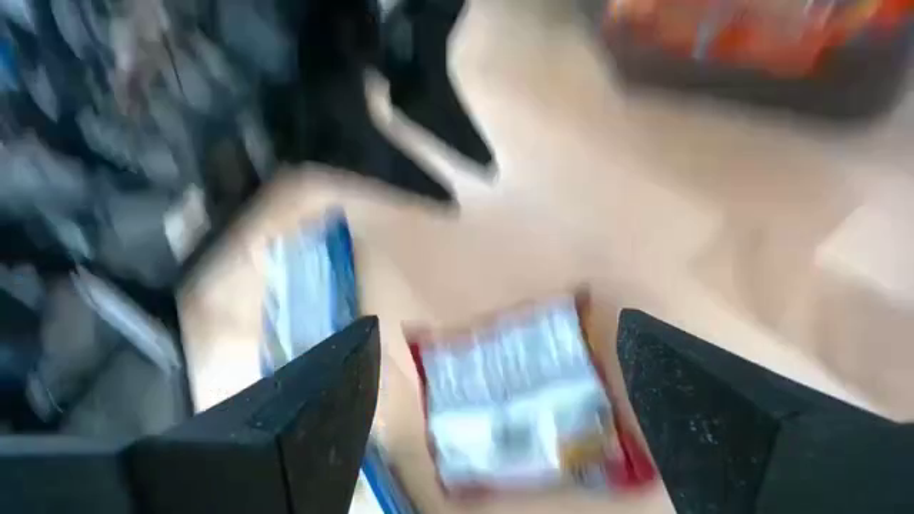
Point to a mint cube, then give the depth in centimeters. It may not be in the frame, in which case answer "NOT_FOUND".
NOT_FOUND
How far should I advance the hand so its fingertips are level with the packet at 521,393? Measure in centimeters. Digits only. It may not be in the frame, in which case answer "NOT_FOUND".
13.6
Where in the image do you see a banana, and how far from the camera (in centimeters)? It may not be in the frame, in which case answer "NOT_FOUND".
NOT_FOUND
